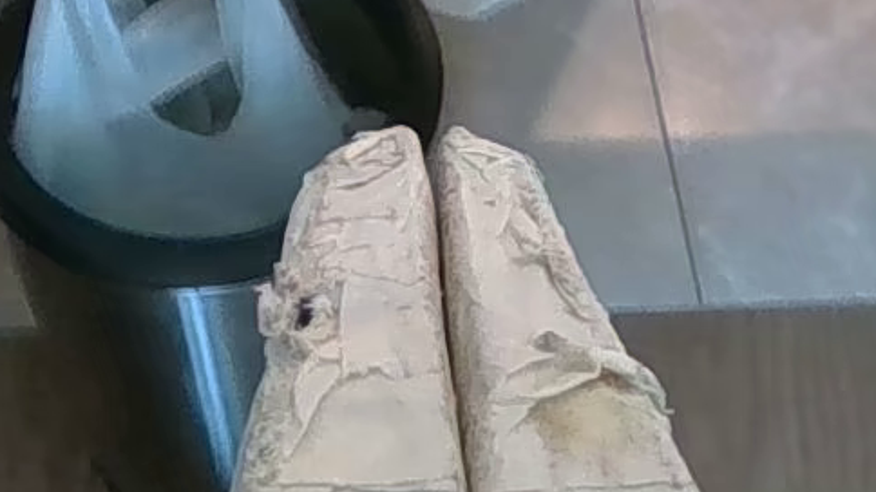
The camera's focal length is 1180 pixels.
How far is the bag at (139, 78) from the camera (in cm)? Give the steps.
Physical span ~ 13.2 cm
Edge pixels: (14, 146), (285, 0)
Span in pixels = sqrt((285 - 14)**2 + (146 - 0)**2) = 308 px
Depth = focal length * physical span / span in pixels = 1180 * 13.2 / 308 = 50.6 cm
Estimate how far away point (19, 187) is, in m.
0.474
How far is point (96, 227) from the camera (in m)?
0.462
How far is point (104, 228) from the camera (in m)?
0.462
